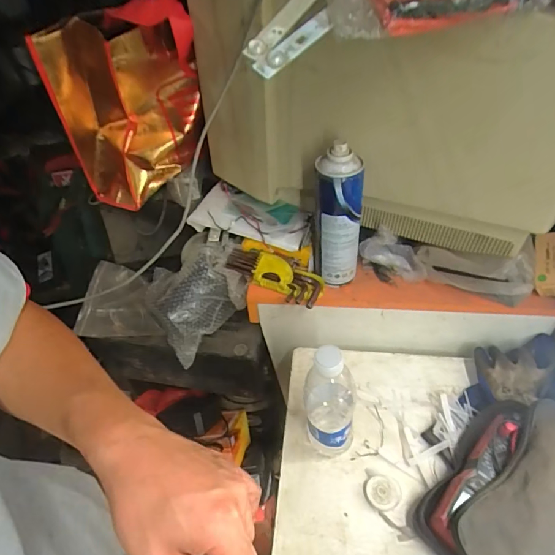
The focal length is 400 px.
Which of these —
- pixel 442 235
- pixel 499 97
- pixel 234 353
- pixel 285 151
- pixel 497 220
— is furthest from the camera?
pixel 234 353

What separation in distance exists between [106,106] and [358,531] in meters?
0.718

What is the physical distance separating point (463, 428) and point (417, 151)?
15.21 inches

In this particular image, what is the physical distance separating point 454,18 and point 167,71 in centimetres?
42.0

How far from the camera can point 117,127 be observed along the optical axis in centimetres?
67.6

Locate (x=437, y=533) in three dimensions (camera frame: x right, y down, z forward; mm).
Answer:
(184, 294, 455)

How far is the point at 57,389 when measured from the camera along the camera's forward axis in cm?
29.5

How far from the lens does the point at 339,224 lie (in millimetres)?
545

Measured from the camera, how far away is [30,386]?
0.999ft

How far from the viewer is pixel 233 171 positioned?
701mm

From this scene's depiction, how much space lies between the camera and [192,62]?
640mm

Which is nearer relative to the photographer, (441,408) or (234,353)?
(441,408)

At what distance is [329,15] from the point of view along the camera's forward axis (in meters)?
0.354

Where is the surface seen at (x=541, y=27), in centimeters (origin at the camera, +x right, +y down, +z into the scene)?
(23.6, -22.3, 35.5)

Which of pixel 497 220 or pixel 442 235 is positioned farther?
pixel 442 235

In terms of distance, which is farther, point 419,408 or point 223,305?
point 223,305

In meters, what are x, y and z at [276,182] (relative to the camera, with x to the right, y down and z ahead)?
(-0.002, -0.168, 0.706)

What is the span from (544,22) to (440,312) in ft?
1.246

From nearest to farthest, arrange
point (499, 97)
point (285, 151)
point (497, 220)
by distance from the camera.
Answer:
point (499, 97)
point (497, 220)
point (285, 151)

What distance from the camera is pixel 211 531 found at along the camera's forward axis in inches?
9.14

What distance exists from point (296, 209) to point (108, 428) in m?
0.471

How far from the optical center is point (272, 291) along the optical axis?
634mm

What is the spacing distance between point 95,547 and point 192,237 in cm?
53.2
